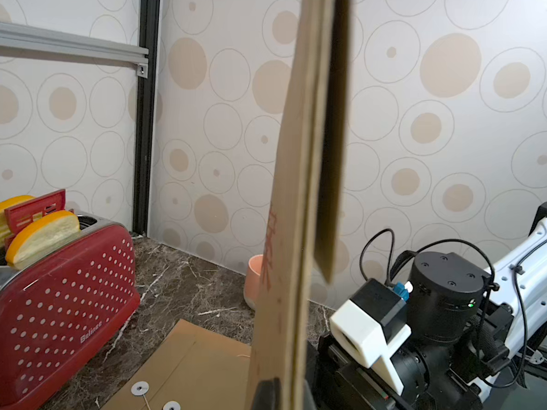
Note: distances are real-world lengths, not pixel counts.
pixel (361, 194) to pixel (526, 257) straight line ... 367 millimeters
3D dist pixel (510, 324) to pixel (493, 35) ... 497 millimeters
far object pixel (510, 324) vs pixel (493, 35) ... pixel (493, 35)
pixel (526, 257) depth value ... 385 millimeters
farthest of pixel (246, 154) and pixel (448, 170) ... pixel (246, 154)
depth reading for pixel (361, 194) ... 723 millimeters
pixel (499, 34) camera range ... 568 millimeters
